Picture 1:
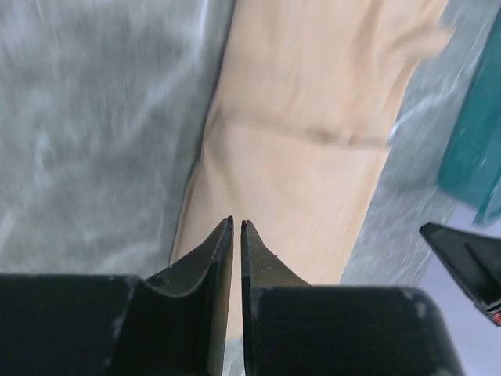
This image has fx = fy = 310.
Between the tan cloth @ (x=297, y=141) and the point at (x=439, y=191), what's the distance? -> approx. 401 mm
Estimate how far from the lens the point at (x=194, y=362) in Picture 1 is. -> approx. 63 mm
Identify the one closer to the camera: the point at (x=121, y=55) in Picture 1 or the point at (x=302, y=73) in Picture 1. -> the point at (x=121, y=55) in Picture 1
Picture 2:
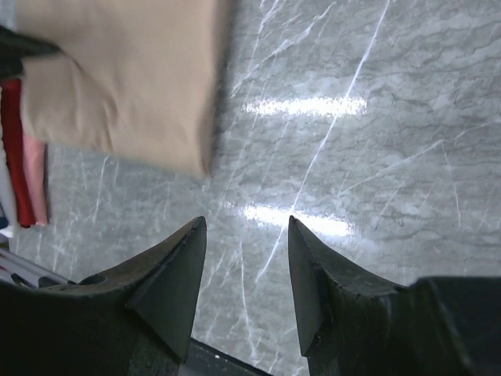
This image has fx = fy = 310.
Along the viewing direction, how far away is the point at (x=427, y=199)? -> approx. 244 mm
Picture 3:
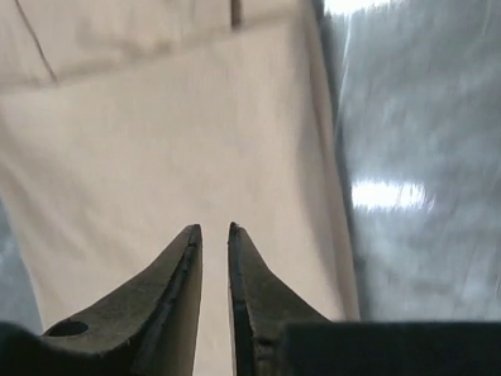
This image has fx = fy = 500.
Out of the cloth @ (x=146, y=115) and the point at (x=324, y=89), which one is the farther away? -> the cloth @ (x=146, y=115)
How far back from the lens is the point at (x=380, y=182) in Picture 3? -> approx. 209 mm
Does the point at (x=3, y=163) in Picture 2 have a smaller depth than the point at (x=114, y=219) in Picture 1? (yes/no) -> no
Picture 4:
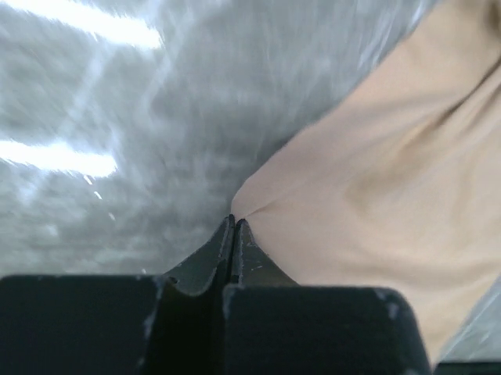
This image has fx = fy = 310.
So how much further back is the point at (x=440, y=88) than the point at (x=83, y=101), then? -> approx. 49 mm
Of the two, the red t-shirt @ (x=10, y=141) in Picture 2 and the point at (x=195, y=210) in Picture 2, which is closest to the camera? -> the point at (x=195, y=210) in Picture 2
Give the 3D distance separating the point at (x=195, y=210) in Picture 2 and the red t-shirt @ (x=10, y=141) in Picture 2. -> approx. 356 mm
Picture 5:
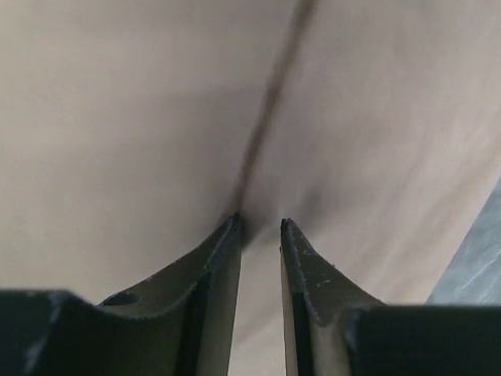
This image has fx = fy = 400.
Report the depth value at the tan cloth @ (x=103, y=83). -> approx. 118 mm
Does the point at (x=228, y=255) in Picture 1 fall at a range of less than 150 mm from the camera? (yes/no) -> yes
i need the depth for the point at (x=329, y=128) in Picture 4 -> approx. 206 mm
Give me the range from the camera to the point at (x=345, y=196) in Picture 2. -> approx. 277 mm
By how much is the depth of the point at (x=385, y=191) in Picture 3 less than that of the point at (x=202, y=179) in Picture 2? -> 148 mm
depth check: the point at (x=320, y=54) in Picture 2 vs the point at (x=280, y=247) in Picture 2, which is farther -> the point at (x=280, y=247) in Picture 2
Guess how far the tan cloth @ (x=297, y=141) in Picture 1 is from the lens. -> approx. 248 mm
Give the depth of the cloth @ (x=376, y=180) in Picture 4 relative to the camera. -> approx. 225 mm
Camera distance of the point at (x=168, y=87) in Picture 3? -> approx. 245 mm
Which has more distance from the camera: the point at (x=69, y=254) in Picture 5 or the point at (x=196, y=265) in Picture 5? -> the point at (x=69, y=254) in Picture 5
